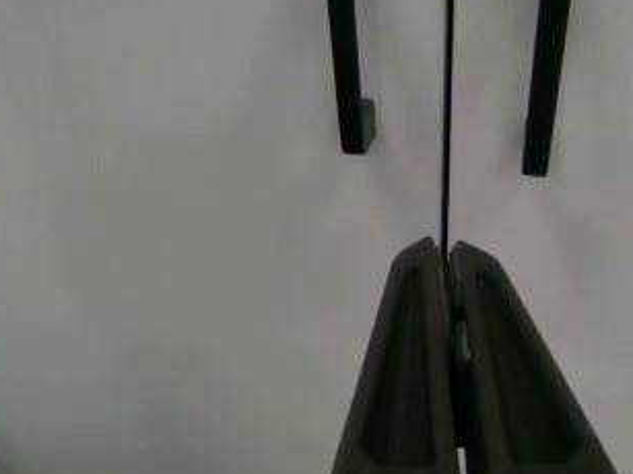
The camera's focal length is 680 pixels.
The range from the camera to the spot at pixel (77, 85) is 13 inches.
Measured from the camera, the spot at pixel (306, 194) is 13 inches away.
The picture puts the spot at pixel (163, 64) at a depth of 13 inches.
